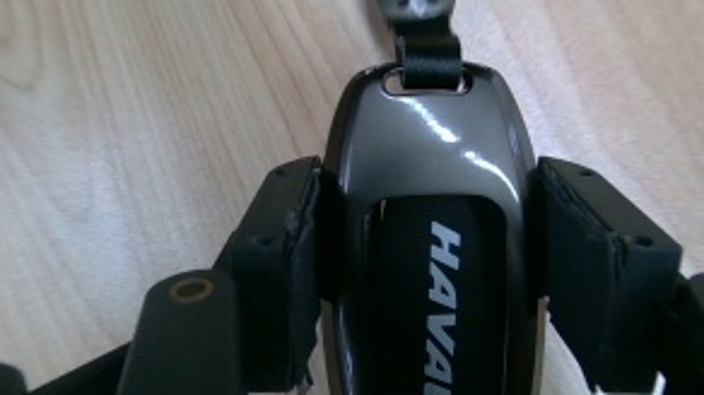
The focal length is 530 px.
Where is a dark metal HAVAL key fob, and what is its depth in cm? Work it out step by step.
Location: (432, 319)
Edge pixels: (327, 170), (534, 165)
Span in the image = √((534 − 327)² + (170 − 165)²) = 207 px
True span ≈ 3.3 cm
Depth = focal length × true span ÷ span in the image = 530 × 3.3 ÷ 207 = 8.4 cm
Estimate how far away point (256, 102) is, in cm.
13.0
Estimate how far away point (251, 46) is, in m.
0.131
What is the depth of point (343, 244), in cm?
8.0
